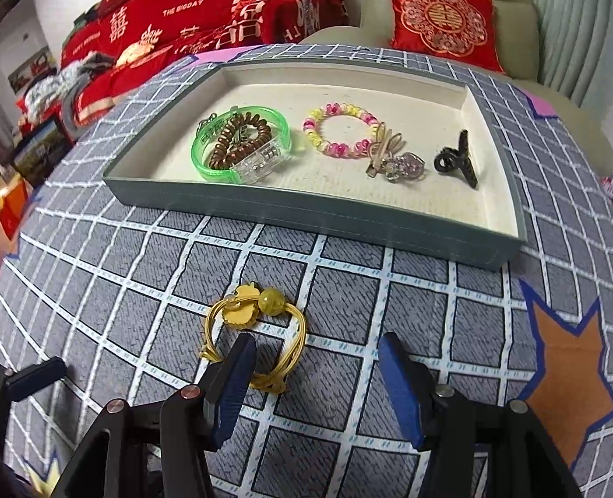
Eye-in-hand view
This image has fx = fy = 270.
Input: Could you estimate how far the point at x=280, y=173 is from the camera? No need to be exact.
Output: 0.18 metres.
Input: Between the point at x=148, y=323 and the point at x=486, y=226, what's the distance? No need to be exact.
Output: 0.22 metres.
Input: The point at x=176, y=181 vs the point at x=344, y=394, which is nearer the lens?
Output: The point at x=344, y=394.
